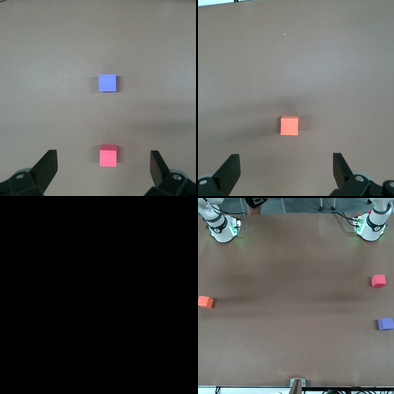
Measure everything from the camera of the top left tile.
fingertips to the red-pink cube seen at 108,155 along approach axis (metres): 0.402
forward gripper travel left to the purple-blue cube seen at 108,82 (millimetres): 405
